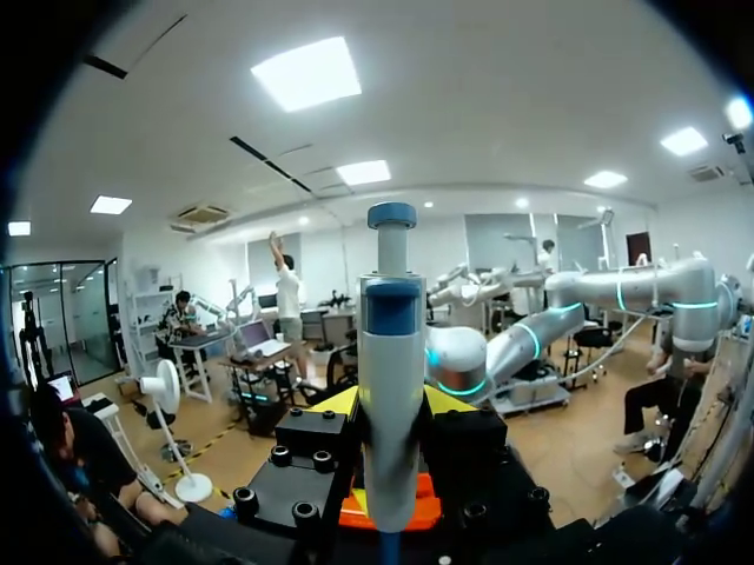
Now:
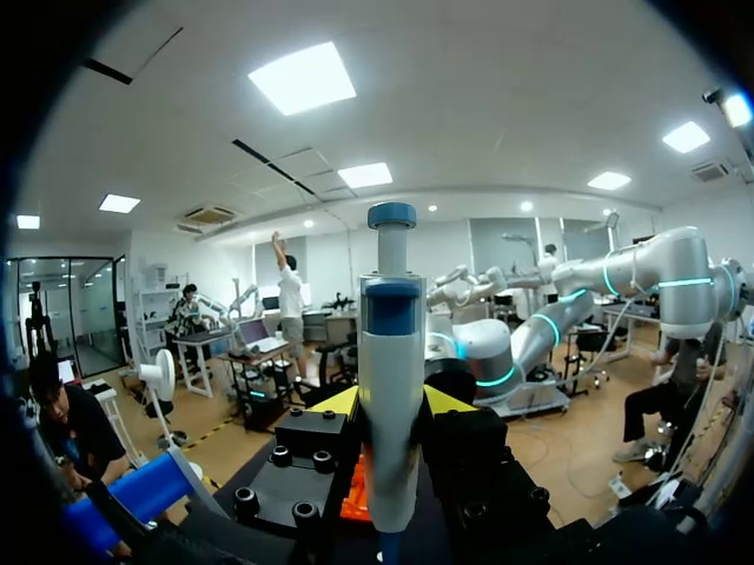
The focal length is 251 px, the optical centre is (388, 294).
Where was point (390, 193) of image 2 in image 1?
[387, 190]
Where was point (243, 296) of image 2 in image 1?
[239, 296]
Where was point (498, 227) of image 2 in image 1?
[494, 223]
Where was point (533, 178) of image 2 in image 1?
[530, 176]
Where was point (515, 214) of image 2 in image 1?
[510, 211]
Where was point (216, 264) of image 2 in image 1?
[209, 263]
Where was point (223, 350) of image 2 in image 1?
[219, 352]
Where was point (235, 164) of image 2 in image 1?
[231, 162]
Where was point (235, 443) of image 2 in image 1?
[241, 450]
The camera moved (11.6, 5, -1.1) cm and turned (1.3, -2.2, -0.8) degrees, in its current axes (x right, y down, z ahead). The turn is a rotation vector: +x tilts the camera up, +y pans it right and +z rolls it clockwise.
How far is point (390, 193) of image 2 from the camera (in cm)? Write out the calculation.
In image 1: (387, 190)
Lens distortion: small
Corrected for the turn = (387, 190) rotated by (-1.3, 2.2, 0.8) degrees = (398, 197)
Shift in x = 398 − 390 = 8 px, too small to triangulate
Depth by eye ≈ 360.6 cm
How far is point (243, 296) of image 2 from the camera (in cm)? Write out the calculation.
In image 1: (239, 296)
Lens distortion: too large to triangulate
Depth by eye ≈ 299.9 cm
